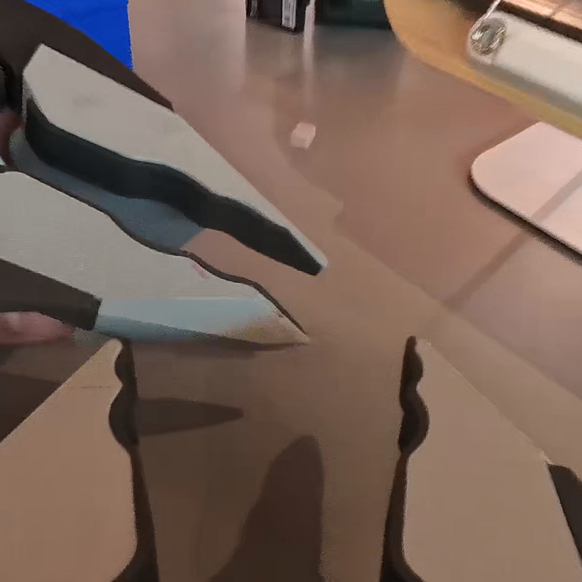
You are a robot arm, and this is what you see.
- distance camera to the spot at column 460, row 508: 0.077 m
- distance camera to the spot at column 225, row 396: 0.204 m
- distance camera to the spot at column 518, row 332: 0.237 m
